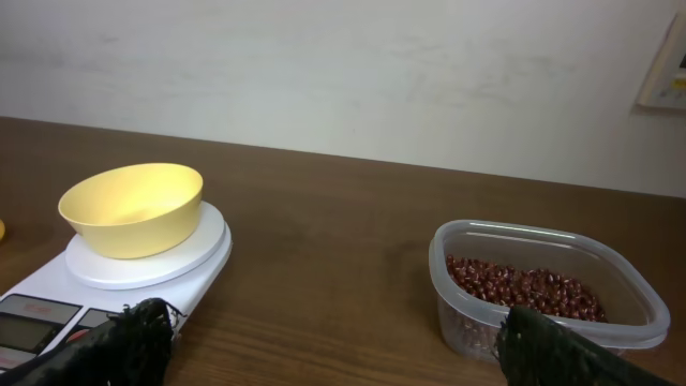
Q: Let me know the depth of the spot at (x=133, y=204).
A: Its depth is about 37.1 centimetres.
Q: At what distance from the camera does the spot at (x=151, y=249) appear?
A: That's 30.3 centimetres.
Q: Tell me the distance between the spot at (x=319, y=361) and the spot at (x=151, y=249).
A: Roughly 17.3 centimetres in a straight line.
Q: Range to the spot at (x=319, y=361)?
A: Somewhere near 27.4 centimetres.
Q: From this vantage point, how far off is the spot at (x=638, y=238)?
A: Approximately 45.2 centimetres.
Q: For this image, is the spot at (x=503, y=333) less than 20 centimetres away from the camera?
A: yes
